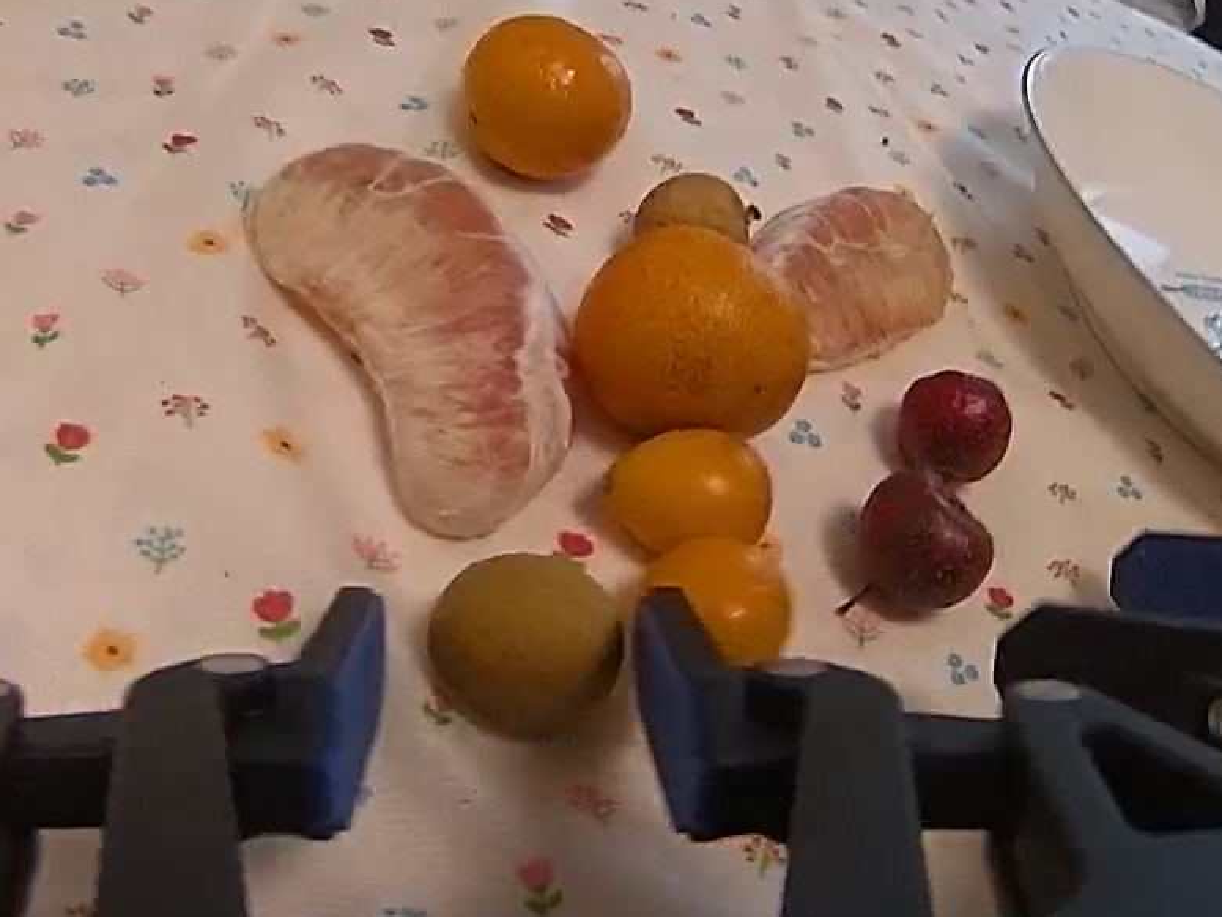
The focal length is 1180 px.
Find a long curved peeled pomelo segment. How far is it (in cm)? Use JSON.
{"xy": [366, 233], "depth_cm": 21.8}
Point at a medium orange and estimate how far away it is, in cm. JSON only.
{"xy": [548, 98], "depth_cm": 25.3}
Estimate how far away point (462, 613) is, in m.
0.161
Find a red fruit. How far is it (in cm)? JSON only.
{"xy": [951, 426], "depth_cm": 22.0}
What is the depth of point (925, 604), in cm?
19.6
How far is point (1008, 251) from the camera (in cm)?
30.9
